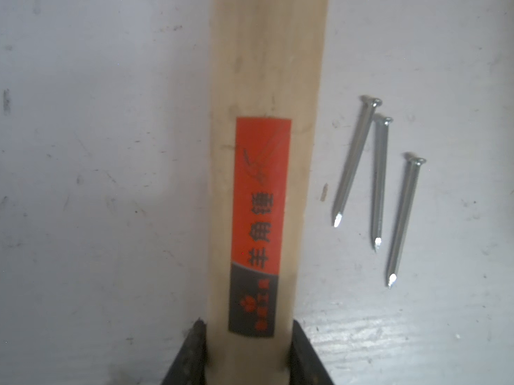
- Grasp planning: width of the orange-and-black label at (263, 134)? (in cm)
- 1.5 cm
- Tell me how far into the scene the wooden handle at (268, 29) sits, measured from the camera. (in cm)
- 6.2 cm
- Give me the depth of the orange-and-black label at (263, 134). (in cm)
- 6.5 cm
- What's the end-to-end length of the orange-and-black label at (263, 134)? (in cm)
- 6.2 cm
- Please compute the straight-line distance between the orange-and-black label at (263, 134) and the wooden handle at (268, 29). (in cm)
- 2.5 cm
